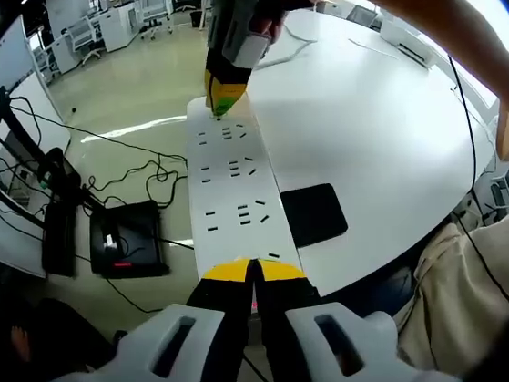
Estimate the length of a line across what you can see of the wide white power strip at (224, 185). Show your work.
True span ≈ 7.2 cm
Edge pixels: (189, 189), (274, 180)
Apparent span = √((274 − 189)² + (189 − 180)²) = 85 px
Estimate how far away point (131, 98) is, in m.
1.402
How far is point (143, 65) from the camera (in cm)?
177.5
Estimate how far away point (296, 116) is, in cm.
22.6
